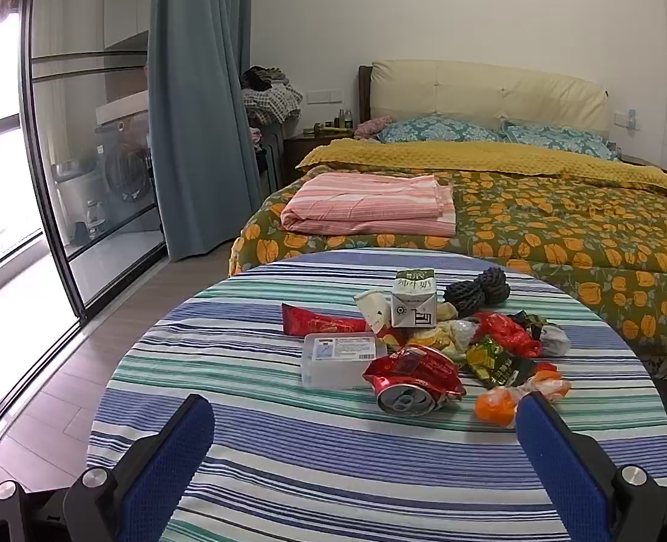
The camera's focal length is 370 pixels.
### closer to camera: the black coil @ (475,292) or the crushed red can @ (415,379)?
The crushed red can

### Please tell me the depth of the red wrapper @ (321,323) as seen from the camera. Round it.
17 inches

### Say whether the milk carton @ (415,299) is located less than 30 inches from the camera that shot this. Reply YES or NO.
YES

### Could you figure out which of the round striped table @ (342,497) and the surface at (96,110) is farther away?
The surface at (96,110)

